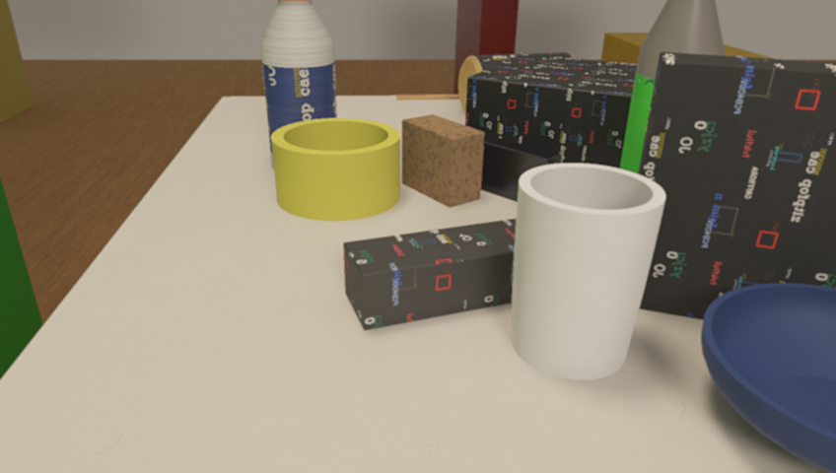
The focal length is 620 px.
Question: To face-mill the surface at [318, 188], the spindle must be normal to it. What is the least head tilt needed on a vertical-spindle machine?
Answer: 90°

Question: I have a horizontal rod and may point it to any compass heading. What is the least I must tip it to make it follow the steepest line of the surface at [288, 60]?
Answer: 90°

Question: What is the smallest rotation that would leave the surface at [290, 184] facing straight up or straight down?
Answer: 90°

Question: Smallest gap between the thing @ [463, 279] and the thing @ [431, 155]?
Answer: 0.094 meters

